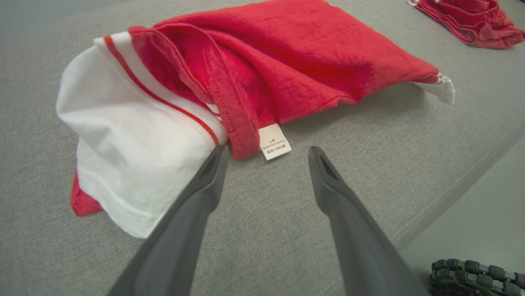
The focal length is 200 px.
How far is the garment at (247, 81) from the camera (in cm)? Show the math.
Actual size: about 25.4 cm
Edge pixels: (77, 157), (370, 28)
Size in the image = sqrt((370 - 77)^2 + (157 - 28)^2) = 320 px
Distance = focal length * actual size / size in the image = 200 * 25.4 / 320 = 15.9 cm
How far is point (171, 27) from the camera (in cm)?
12.0
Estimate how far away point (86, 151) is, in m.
0.138
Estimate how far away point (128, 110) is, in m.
0.126
